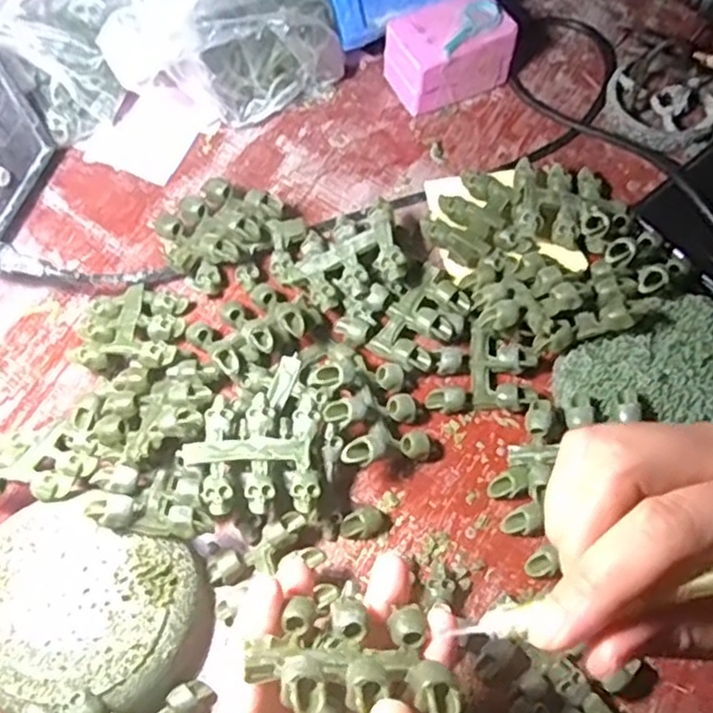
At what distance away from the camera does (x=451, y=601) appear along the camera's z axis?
0.314 m

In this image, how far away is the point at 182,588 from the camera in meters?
0.302

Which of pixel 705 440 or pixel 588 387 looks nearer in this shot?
pixel 705 440

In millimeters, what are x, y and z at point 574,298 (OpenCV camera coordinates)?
(108, -25, 369)

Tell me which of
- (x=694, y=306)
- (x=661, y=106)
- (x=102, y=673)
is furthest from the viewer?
(x=661, y=106)

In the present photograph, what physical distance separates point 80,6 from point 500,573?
1.271 ft

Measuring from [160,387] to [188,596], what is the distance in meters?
0.117

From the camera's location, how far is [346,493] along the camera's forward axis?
0.349 metres

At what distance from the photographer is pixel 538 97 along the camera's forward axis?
491 mm

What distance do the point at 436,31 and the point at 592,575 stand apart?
1.200 ft

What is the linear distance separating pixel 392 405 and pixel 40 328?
0.668 feet

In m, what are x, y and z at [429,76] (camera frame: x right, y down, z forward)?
(0.042, -0.159, 0.454)

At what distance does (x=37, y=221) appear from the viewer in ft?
1.446

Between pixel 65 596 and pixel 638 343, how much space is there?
29.8 cm

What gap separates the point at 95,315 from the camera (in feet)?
1.284

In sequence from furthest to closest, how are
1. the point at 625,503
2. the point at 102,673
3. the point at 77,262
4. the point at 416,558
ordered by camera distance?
1. the point at 77,262
2. the point at 416,558
3. the point at 102,673
4. the point at 625,503

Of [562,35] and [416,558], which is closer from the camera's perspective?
[416,558]

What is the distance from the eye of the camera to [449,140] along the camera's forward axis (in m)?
0.472

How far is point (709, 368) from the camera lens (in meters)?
0.362

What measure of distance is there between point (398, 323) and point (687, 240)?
17.1 centimetres

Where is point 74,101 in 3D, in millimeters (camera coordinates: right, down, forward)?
(-169, -146, 451)

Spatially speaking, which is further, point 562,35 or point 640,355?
point 562,35

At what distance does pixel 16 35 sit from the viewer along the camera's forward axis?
42.9 cm
